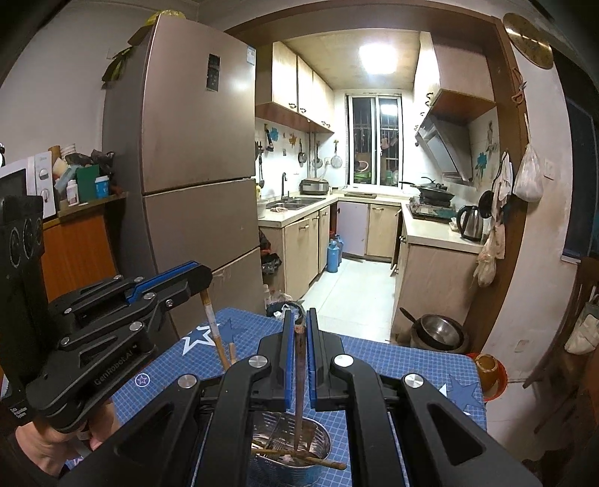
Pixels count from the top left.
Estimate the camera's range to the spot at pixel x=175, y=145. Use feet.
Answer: Approximately 2.0 feet.
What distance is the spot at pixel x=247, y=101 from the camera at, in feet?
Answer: 2.8 feet.
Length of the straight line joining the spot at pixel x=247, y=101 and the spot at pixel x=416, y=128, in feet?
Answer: I get 7.1 feet.
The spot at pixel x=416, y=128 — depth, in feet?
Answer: It's about 6.9 feet away.
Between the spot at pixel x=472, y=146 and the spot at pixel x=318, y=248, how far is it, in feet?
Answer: Straight line: 5.7 feet.
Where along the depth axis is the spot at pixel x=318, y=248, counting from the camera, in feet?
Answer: Maybe 7.5 feet.
